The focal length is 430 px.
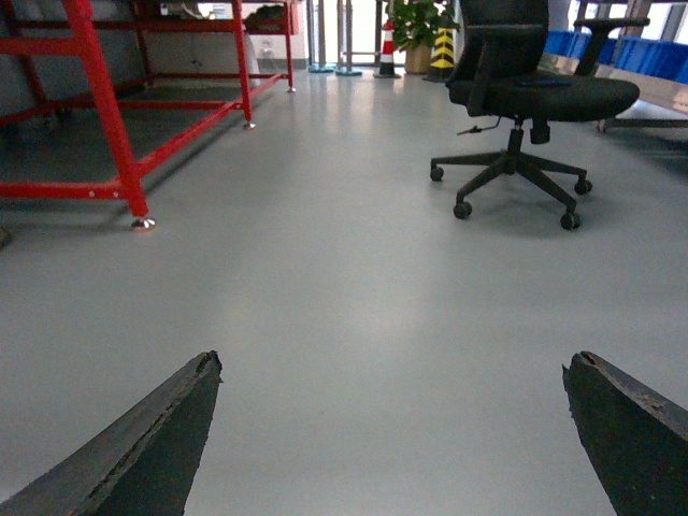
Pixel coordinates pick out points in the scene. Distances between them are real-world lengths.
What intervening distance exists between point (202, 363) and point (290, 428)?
0.74m

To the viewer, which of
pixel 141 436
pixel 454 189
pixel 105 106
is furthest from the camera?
pixel 454 189

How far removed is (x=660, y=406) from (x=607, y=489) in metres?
0.02

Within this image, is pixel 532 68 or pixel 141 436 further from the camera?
pixel 532 68

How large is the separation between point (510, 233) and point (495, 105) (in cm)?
42.0

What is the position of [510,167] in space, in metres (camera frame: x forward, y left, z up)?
(1.621, -0.599, 0.376)

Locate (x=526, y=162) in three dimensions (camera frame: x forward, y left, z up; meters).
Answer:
(1.597, -0.651, 0.387)

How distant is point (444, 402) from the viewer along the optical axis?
82.8cm

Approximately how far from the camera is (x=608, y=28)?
1.51 meters

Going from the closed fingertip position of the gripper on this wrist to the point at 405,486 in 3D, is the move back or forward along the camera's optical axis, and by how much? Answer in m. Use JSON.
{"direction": "forward", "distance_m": 0.583}

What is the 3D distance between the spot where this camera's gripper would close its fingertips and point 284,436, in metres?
0.73

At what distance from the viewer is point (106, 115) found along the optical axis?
1.25 m

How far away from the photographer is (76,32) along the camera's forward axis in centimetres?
112.8

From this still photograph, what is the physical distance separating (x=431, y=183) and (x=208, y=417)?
6.049 ft

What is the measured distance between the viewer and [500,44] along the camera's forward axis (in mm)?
1299

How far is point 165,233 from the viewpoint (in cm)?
142.7

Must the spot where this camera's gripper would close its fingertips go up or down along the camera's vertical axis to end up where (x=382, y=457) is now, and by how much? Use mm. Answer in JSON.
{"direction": "down", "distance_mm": 301}

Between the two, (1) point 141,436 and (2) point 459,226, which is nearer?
(1) point 141,436

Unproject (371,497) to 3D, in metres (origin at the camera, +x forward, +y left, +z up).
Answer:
(0.668, -0.031, -0.360)

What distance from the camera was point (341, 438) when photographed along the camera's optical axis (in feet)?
2.49

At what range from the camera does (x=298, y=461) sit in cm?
71.9

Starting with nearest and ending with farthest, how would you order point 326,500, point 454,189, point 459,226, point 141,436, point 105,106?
1. point 141,436
2. point 326,500
3. point 105,106
4. point 459,226
5. point 454,189

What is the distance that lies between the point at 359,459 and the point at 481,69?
47.27 inches

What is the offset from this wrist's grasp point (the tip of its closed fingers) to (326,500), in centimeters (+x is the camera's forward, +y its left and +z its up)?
(56.3, 4.8, -34.0)

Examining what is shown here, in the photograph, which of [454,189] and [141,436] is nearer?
[141,436]

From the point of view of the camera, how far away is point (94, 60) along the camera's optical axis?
116.1cm

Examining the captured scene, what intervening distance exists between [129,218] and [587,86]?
1.63 meters
